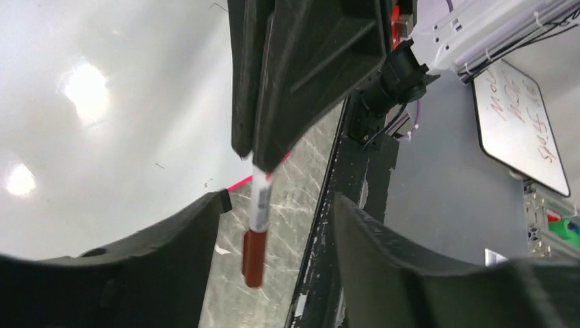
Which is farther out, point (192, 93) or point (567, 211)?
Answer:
point (567, 211)
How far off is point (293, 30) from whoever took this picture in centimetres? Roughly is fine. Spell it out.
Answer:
eleven centimetres
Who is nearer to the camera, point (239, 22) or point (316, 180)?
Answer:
point (239, 22)
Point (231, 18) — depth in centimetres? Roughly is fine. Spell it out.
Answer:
twelve centimetres
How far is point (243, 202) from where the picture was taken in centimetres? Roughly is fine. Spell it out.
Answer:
forty-two centimetres
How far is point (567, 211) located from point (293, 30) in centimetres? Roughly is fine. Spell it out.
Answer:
ninety-four centimetres
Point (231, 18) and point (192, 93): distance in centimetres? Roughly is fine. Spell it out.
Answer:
twenty-four centimetres
